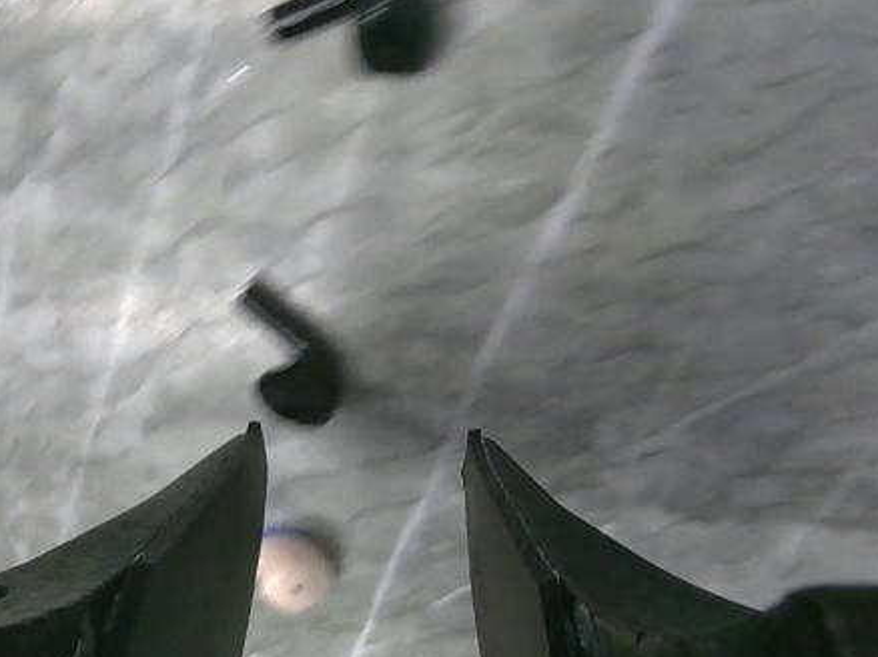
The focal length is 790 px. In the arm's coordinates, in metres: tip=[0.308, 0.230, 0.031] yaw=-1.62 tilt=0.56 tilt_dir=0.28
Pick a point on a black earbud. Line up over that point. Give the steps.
Black earbud: pixel (395, 11)
Spot straight below the gripper: (383, 414)
Error right in the picture: about 0.004 m
Error up in the picture: about 0.077 m
Picture right, in the arm's axes = (cos(yaw), sin(yaw)) = (cos(-1.62), sin(-1.62)) = (-0.049, -0.999)
Picture up, in the arm's axes = (-sin(yaw), cos(yaw)) = (0.999, -0.049)
Move = error right * picture right + error up * picture up = 0.004 * (-0.049, -0.999) + 0.077 * (0.999, -0.049) = (0.077, -0.008) m
Target = tip + move = (0.308, 0.230) + (0.077, -0.008) = (0.385, 0.222) m
Length of the move = sqrt(0.077^2 + (-0.008)^2) = 0.077 m
Lined up to begin with (within 0.02 m)? 0.077 >= 0.02, so no
